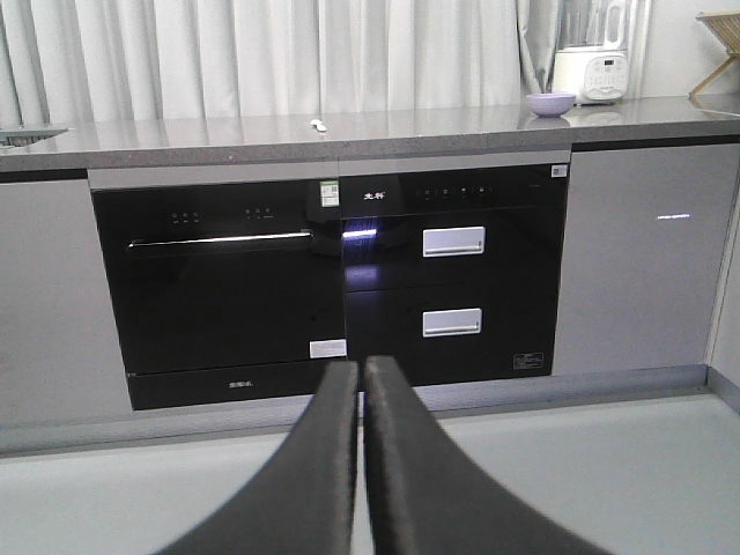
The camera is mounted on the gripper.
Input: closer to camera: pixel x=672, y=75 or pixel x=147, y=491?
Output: pixel x=147, y=491
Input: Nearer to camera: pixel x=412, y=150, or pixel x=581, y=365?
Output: pixel x=412, y=150
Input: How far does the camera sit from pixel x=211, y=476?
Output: 1.50m
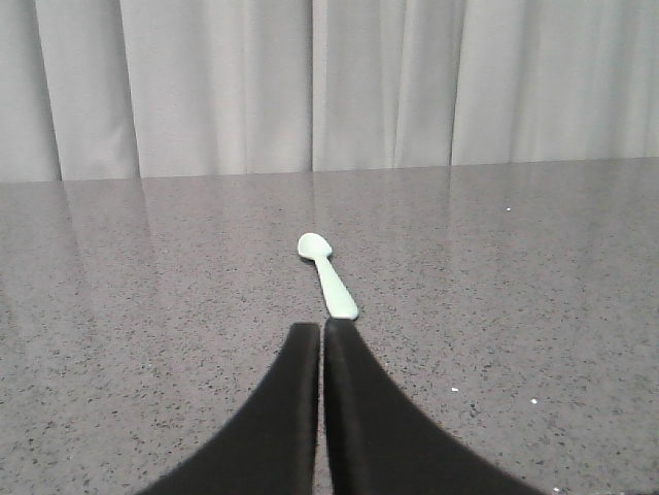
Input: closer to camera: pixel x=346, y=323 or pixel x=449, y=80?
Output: pixel x=346, y=323
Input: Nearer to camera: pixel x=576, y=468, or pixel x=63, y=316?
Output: pixel x=576, y=468
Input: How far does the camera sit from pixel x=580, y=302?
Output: 0.41m
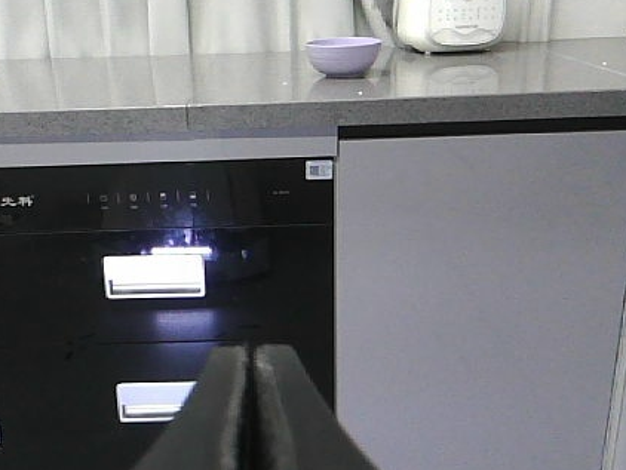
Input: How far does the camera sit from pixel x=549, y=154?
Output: 1.16m
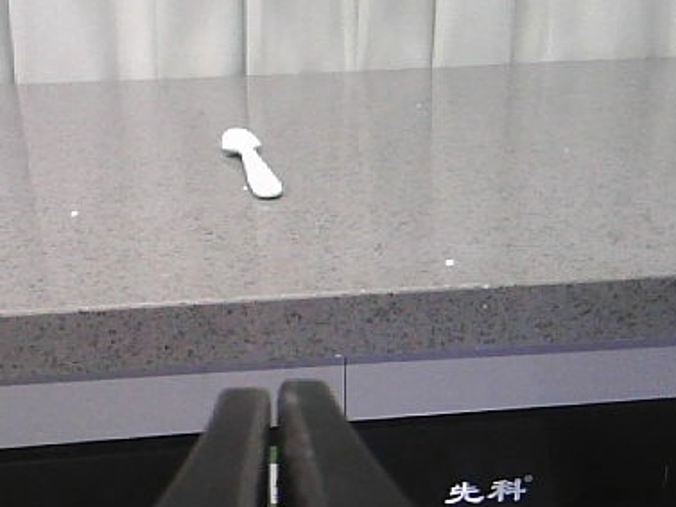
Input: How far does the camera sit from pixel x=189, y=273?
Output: 0.51m
